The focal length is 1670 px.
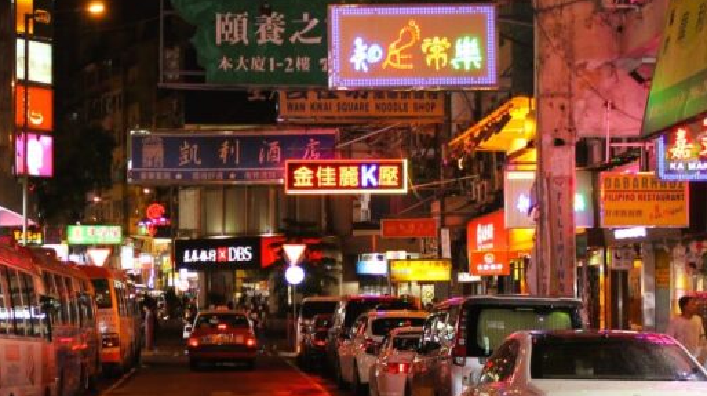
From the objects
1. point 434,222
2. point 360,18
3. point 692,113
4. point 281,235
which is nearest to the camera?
point 692,113

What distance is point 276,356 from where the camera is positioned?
54.5 meters

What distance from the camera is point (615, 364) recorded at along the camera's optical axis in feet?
46.6

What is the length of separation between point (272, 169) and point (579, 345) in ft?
91.9

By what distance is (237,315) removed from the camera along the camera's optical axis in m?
43.4

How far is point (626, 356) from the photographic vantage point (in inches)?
563

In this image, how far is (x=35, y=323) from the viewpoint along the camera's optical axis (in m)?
21.7

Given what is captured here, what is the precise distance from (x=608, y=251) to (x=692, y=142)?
13.1 meters

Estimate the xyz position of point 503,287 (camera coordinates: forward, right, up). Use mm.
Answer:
(48248, 4273, -2554)

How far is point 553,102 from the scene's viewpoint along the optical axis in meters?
25.2

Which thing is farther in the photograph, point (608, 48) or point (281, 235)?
point (281, 235)

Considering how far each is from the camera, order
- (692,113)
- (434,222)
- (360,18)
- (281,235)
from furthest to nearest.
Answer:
(281,235) → (434,222) → (360,18) → (692,113)

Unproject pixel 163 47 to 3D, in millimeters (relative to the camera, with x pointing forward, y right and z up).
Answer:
(25208, -2887, 2284)

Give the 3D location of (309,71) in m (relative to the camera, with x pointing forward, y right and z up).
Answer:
(24.38, -0.64, 1.85)

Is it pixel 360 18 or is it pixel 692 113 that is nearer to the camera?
pixel 692 113

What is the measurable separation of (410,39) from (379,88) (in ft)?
2.83

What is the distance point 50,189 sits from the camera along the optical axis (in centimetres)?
7591

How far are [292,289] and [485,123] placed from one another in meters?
40.2

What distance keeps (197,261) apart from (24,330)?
50777mm

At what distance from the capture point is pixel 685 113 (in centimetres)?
1752

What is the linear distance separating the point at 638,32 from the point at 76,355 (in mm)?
10441

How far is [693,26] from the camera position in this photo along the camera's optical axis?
18331mm
